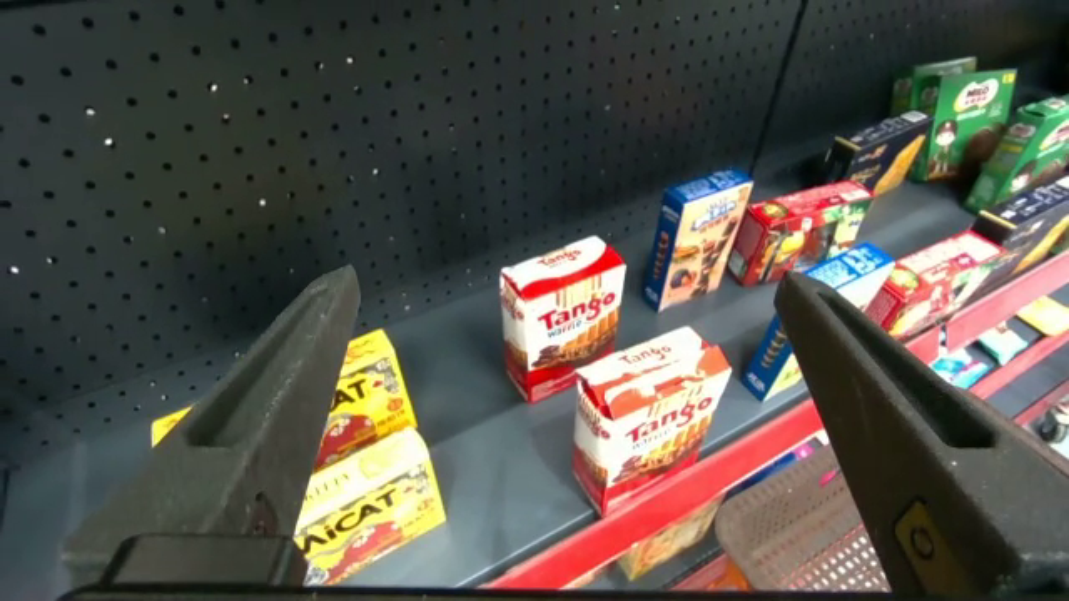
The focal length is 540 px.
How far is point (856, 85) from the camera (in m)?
0.717
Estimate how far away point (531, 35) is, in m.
0.458
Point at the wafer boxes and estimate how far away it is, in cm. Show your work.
Location: (565, 318)
Endpoints: (504, 340), (622, 297)
Size in pixels = sqrt((622 - 504)^2 + (340 - 297)^2) = 126 px
Physical size ≈ 10.8 cm
Depth = focal length * physical size / size in pixels = 540 * 10.8 / 126 = 46.3 cm
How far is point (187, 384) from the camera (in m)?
0.504
